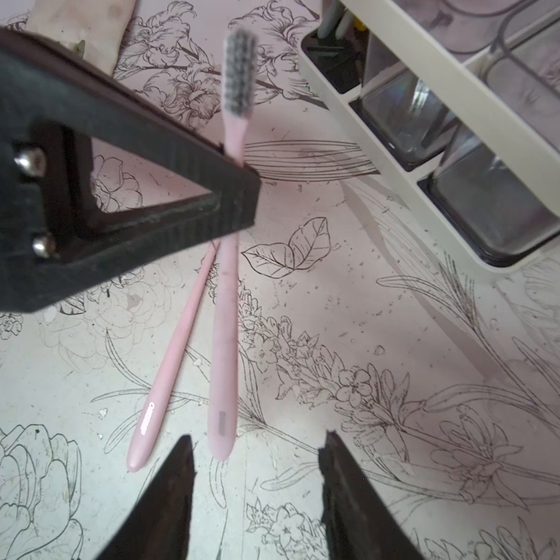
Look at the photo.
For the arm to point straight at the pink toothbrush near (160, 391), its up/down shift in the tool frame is 7 centimeters down.
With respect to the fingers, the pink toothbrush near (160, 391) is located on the left.
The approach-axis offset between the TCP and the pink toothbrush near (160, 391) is 9 centimeters.
